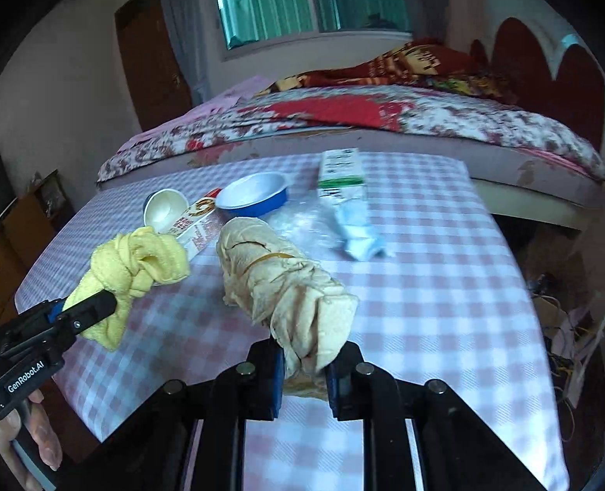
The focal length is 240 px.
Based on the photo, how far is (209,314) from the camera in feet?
0.651

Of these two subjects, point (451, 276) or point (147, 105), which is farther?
point (147, 105)

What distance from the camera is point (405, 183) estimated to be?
0.312 meters

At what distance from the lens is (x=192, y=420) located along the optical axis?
57mm

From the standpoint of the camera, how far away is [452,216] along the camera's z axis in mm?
243

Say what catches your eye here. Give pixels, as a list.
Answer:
- rubber band (269, 256)

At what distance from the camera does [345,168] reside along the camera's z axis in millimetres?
285

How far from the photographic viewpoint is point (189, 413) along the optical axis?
5.8 cm

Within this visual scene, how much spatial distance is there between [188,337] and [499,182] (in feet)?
2.245

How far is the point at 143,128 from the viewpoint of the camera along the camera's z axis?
78.55 inches

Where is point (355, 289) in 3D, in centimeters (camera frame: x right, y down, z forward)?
(4.4, 3.6, 19.3)

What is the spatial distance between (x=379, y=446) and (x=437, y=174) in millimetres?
379

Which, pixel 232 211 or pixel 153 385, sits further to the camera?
pixel 232 211

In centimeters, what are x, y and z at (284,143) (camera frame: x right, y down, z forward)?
(-4.1, -23.4, 51.0)

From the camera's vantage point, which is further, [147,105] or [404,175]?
[147,105]

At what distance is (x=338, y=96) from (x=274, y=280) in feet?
2.083

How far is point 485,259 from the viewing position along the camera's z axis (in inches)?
7.29

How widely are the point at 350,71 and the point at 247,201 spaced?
1373mm
